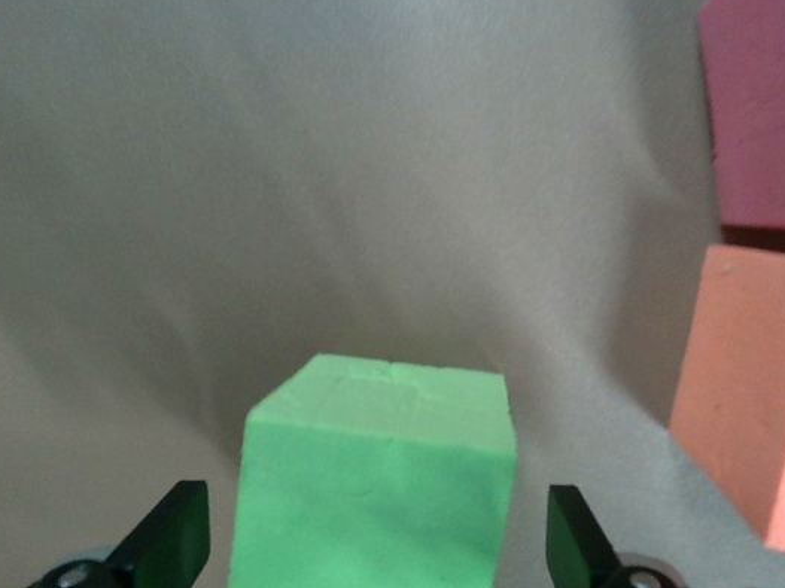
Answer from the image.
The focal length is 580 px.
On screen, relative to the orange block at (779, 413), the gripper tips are lower.
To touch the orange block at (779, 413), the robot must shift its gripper 8.6 centimeters to the right, 4.2 centimeters up and 4.2 centimeters back.
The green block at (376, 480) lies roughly 4.9 centimeters from the fingertips.
